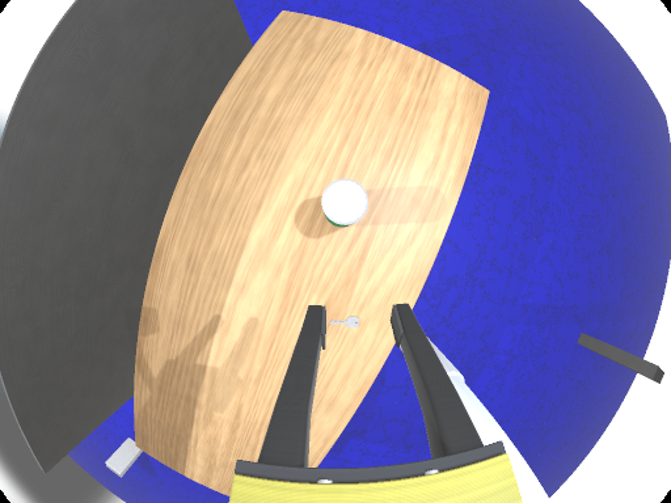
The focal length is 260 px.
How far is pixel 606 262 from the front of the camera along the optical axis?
4.044ft

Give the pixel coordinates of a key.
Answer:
(350, 321)

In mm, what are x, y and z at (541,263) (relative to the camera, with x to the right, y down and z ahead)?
(1270, 77, 1216)

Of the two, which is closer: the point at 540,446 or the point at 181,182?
the point at 181,182

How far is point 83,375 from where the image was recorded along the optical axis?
41.7cm

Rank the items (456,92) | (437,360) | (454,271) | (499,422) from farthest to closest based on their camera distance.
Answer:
(499,422) > (454,271) > (456,92) > (437,360)

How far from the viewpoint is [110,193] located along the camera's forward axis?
0.418 metres

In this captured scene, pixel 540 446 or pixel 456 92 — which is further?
pixel 540 446

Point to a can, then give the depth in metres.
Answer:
(345, 202), 0.350 metres

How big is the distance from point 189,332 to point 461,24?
86.18 inches

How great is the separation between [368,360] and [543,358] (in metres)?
1.668

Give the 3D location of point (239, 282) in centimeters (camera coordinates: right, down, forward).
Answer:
(-19.0, 6.1, 47.8)

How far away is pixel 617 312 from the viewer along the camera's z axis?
1.272m

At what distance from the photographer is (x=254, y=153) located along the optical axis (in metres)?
0.461

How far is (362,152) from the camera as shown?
46.5cm

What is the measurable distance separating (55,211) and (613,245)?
3031mm

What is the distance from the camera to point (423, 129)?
0.463m

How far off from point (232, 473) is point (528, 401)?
1.966 metres

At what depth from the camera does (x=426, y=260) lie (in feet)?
1.578
